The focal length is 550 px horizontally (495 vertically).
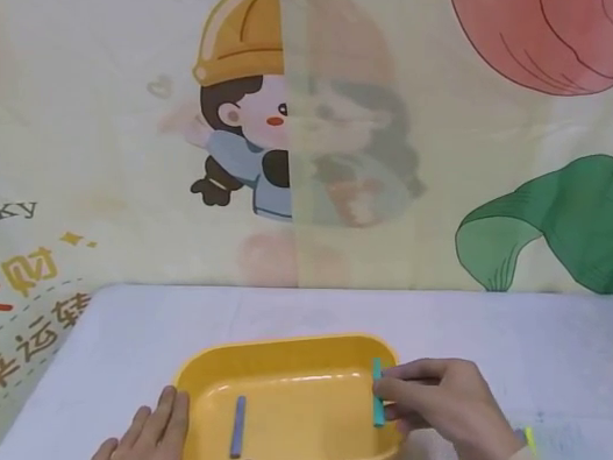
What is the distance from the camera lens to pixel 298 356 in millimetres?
634

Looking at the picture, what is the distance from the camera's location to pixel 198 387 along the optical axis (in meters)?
0.651

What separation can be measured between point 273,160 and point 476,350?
1.217 ft

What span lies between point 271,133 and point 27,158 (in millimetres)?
280

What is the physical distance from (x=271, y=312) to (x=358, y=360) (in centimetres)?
19.6

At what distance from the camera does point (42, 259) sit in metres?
0.780

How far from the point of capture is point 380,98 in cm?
55.4

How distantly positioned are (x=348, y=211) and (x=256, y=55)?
0.240 m

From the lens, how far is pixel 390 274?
0.773 meters

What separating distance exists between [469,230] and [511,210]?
60 millimetres

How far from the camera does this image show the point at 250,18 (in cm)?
53.1

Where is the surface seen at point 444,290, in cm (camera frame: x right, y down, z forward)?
(20.1, 9.9, 79.3)

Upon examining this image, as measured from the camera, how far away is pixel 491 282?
0.761m

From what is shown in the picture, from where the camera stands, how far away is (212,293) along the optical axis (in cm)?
82.5

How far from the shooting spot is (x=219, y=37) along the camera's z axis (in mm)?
555

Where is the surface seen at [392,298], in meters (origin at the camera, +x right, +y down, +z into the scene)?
(0.124, 0.110, 0.791)

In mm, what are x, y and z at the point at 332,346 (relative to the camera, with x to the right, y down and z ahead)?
(30, 144, 633)

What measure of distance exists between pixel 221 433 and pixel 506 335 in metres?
0.376
